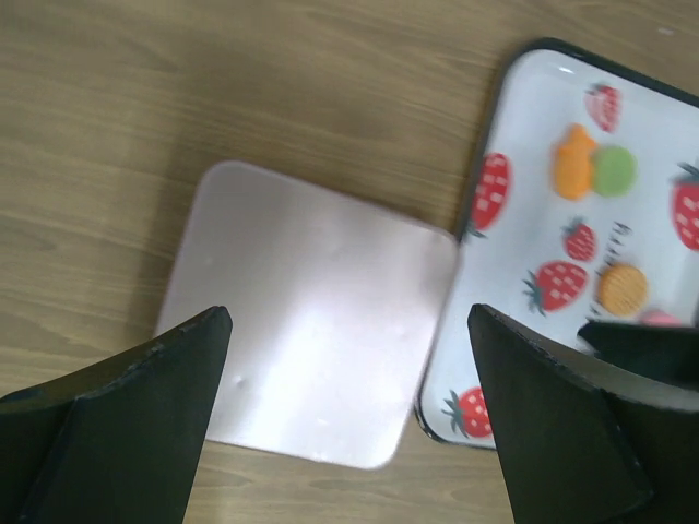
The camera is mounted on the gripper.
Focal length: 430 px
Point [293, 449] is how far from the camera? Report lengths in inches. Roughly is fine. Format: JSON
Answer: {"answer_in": 12}
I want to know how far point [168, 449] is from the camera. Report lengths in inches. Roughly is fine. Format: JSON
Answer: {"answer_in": 4}
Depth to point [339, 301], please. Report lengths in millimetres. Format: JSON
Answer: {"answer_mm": 285}
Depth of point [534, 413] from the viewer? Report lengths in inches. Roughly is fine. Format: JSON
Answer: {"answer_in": 4}
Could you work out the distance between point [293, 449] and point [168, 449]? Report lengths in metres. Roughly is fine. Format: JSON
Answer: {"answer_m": 0.21}
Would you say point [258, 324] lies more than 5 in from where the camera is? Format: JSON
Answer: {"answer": true}
